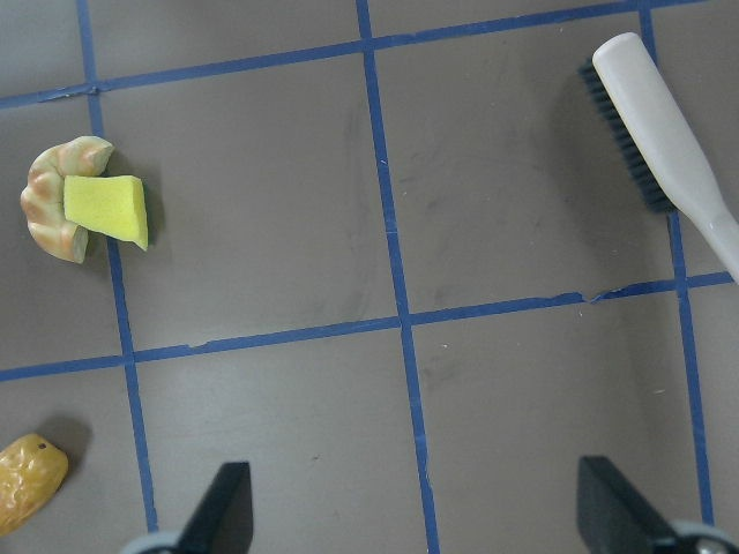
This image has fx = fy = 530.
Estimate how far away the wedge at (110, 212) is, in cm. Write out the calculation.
Physical size ≈ 6.6 cm
Opposite edges: (64, 212), (147, 212)
Apparent size = 147 - 64 = 83 px
Depth = focal length × physical size / apparent size = 530 × 6.6 / 83 = 42.1 cm
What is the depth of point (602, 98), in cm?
45.3
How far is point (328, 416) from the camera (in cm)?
46.8
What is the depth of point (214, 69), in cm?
46.3
